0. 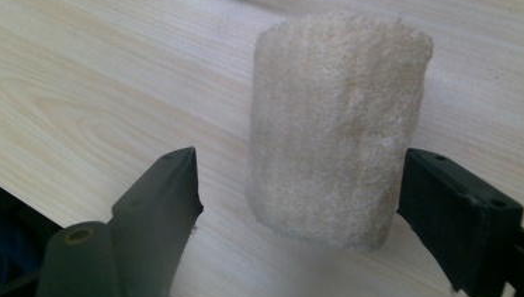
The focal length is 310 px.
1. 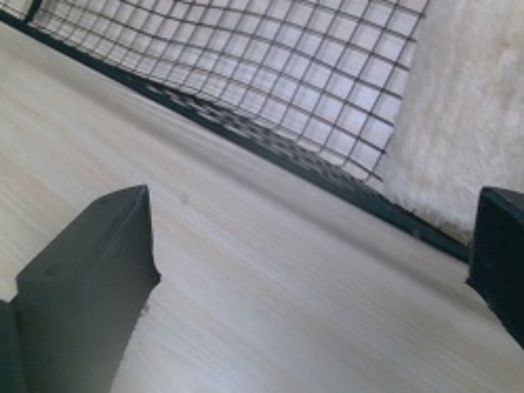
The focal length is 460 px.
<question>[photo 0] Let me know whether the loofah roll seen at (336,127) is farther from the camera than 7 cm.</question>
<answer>Yep</answer>
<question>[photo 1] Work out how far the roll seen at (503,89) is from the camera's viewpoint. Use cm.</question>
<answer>13.4 cm</answer>
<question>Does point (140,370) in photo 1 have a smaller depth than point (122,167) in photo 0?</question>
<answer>Nope</answer>
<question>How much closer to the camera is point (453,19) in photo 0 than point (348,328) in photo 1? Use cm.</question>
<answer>6.7 cm</answer>
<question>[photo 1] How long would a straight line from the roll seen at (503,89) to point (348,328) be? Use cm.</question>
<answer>12.1 cm</answer>
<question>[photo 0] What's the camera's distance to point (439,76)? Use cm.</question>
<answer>14.1 cm</answer>
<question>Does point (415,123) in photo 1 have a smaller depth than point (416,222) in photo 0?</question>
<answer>Nope</answer>
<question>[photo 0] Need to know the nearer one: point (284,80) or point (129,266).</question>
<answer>Point (129,266)</answer>
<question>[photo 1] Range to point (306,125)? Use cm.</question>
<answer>22.5 cm</answer>
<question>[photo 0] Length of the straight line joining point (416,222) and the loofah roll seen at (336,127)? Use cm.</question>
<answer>3.8 cm</answer>
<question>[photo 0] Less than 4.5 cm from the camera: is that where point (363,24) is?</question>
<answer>Nope</answer>
